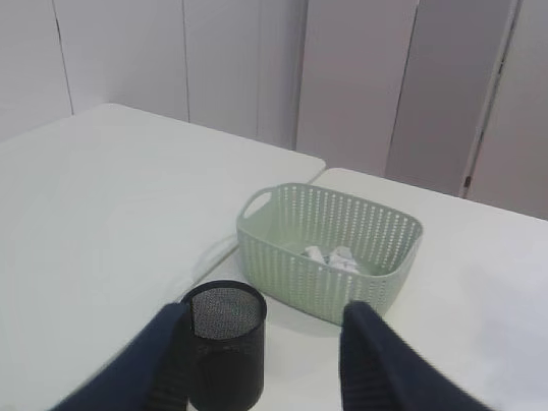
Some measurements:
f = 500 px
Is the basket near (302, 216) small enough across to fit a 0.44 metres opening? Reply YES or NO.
YES.

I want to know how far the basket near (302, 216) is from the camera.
Somewhere near 71.3 centimetres.

